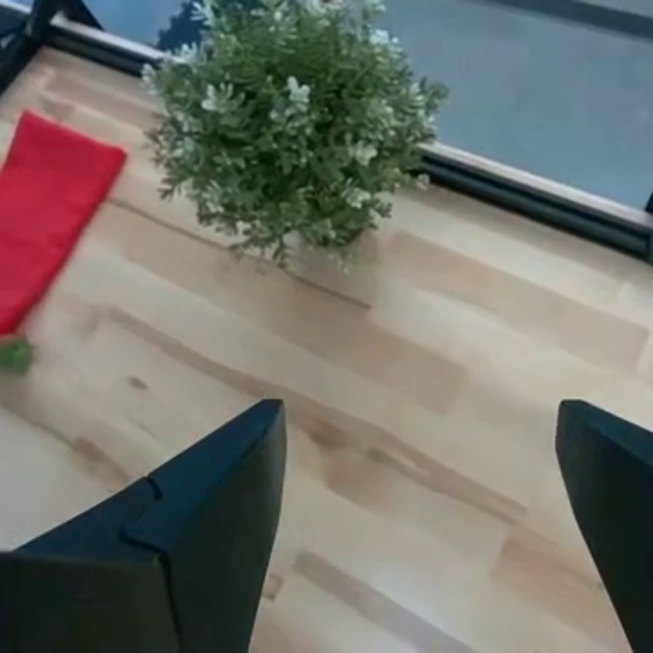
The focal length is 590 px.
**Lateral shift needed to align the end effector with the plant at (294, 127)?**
It comes to 6.2 centimetres left.

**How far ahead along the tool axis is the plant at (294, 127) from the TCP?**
About 27.4 centimetres along the axis.

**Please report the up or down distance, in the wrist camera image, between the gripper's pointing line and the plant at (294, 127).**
Just 4.4 centimetres up.

